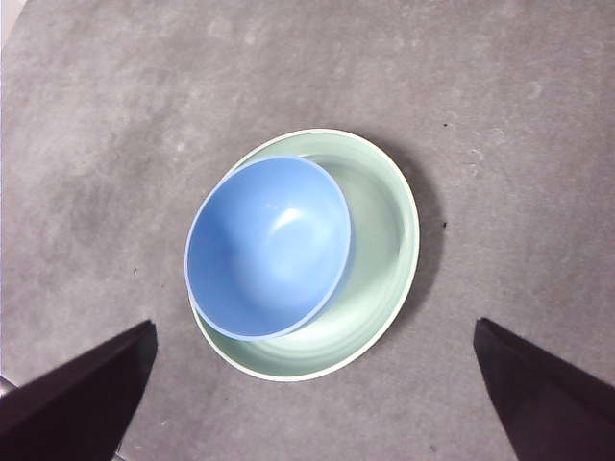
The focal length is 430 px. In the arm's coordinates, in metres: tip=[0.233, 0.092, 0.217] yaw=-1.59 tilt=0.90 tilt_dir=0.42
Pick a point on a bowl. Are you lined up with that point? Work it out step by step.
Bowl: at (270, 245)
Going straight down, the gripper lands at: (454, 384)
Gap right in the image ~ -0.132 m
Gap up in the image ~ 0.111 m
Image right, in the arm's axes = (cos(yaw), sin(yaw)) = (cos(-1.59), sin(-1.59)) = (-0.019, -1.000)
Image up, in the arm's axes = (-sin(yaw), cos(yaw)) = (1.000, -0.019)
Move = gap right * image right + gap up * image up = -0.132 * (-0.019, -1.000) + 0.111 * (1.000, -0.019) = (0.114, 0.130) m
Target = tip + move = (0.233, 0.092) + (0.114, 0.130) = (0.347, 0.222) m
Distance to move = sqrt(0.114**2 + 0.130**2) = 0.173 m
Lined up (within 0.02 m)? 0.173 >= 0.02, so no
